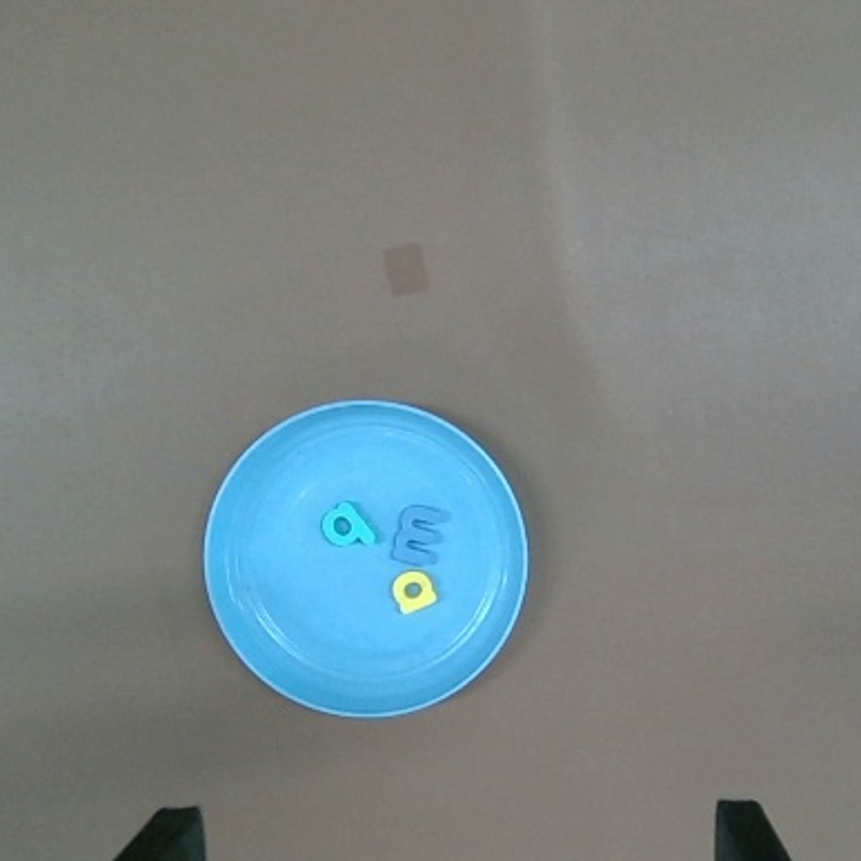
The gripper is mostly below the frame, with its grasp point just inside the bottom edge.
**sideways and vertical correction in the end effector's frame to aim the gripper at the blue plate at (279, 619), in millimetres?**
left: 143 millimetres; down: 51 millimetres

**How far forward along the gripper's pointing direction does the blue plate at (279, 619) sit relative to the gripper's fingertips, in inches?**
approx. 15.0 inches

